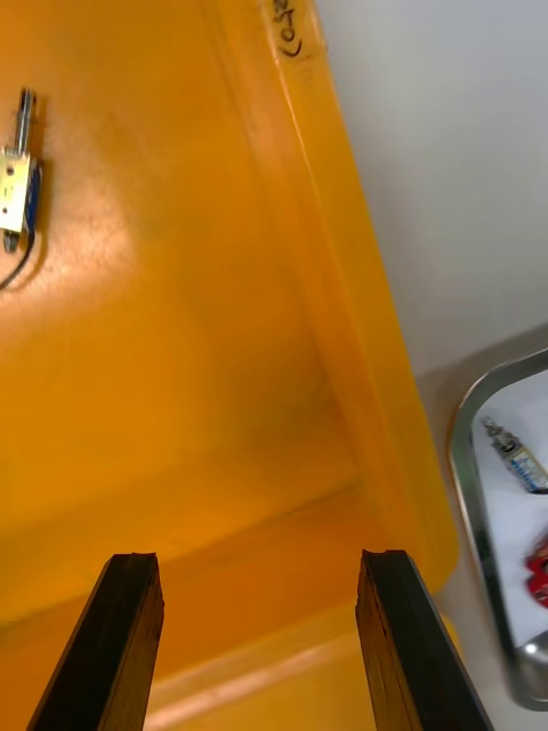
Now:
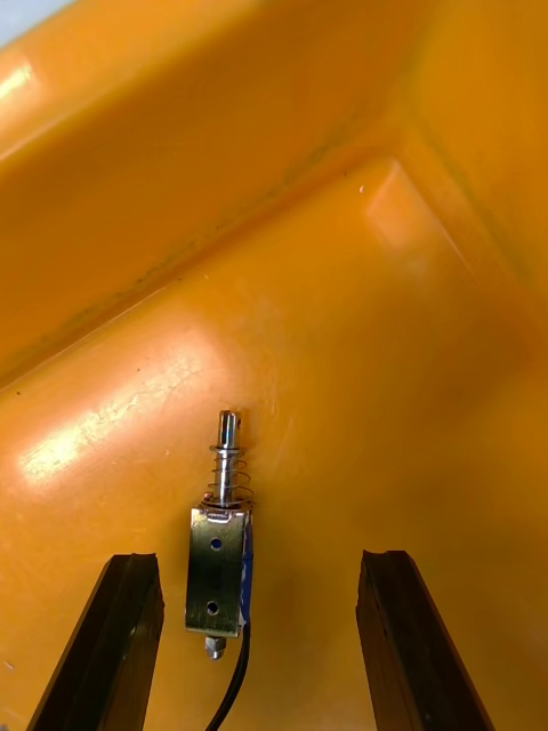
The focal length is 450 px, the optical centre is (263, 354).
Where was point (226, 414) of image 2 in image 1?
[25, 91]
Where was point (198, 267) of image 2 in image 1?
out of view
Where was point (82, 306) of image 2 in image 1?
out of view
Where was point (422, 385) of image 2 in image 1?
[167, 110]
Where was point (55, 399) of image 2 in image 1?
out of view
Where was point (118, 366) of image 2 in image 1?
out of view
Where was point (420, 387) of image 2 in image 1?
[165, 111]
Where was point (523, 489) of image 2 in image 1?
[217, 191]
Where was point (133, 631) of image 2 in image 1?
on the gripper
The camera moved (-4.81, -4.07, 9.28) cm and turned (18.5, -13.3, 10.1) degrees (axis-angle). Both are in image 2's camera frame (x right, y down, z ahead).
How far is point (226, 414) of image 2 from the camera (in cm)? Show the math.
Same point in image 1: (25, 91)
Lens distortion: small
Corrected for the turn = (25, 91) rotated by (-18.5, 13.3, -10.1) degrees = (141, 301)
Shift in y = 301 - 414 = -113 px
Pixels from centre = 301 - 354 = -53 px
Depth = (focal length · move down - pixels from centre · move ahead) / shift = (450 · (-4.07) - (-53) · 9.28) / (-113) = (-1831.5 - (-491.84)) / (-113) = -1339.66 / (-113) = 11.9 cm
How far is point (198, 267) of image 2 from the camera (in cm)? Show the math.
Same point in image 1: out of view, so can't triangulate
Depth ≈ 12.4 cm
